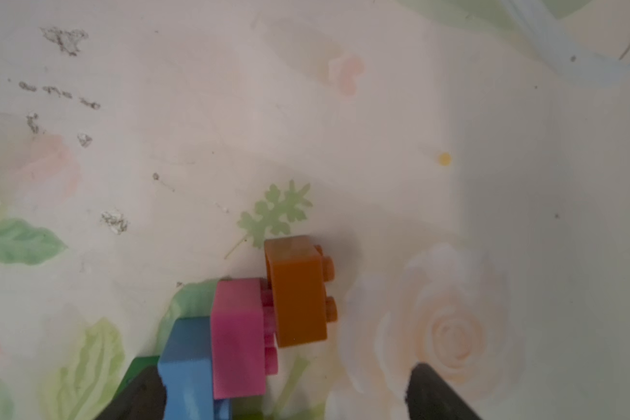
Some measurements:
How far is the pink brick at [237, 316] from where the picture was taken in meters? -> 0.123
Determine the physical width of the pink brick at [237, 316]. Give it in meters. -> 0.020
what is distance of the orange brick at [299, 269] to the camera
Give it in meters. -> 0.122
